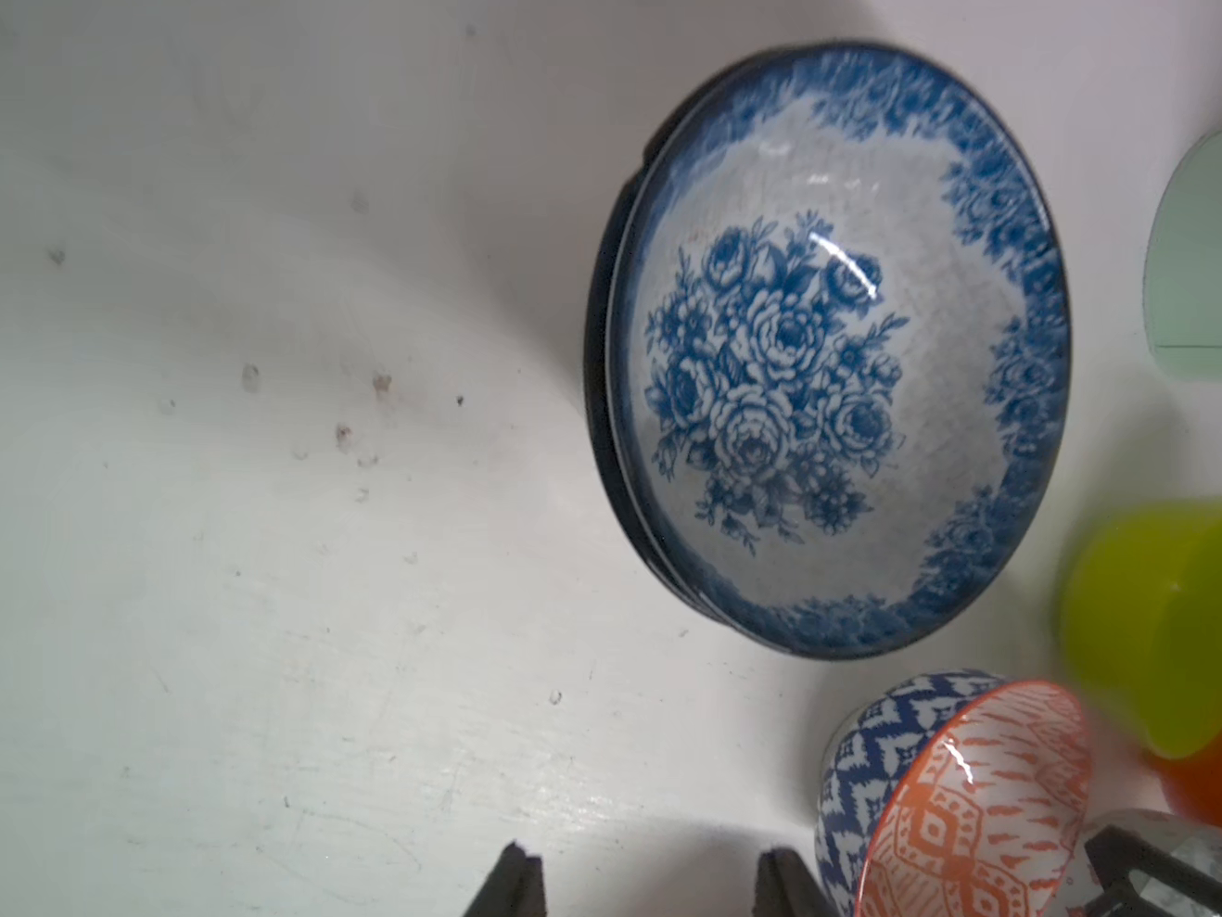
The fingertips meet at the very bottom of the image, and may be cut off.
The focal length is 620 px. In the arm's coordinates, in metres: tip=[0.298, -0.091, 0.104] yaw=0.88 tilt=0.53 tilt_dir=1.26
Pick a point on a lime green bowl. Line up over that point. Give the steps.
Lime green bowl: pixel (1169, 562)
Where the gripper would land: (493, 624)
Offset right in the picture: about 0.256 m
Offset up in the picture: about -0.009 m, after correcting for the viewing angle (in raw pixels, the point is above the landing spot)
Picture right, in the arm's axes = (cos(yaw), sin(yaw)) = (cos(0.88), sin(0.88)) = (0.637, 0.771)
Picture up, in the arm's axes = (-sin(yaw), cos(yaw)) = (-0.771, 0.637)
Move = offset right * picture right + offset up * picture up = 0.256 * (0.637, 0.771) + (-0.009) * (-0.771, 0.637) = (0.170, 0.192) m
Target = tip + move = (0.298, -0.091) + (0.170, 0.192) = (0.468, 0.101) m
Length of the move = sqrt(0.170^2 + 0.192^2) = 0.256 m
Lined up before moving (within 0.02 m)? 0.256 >= 0.02, so no
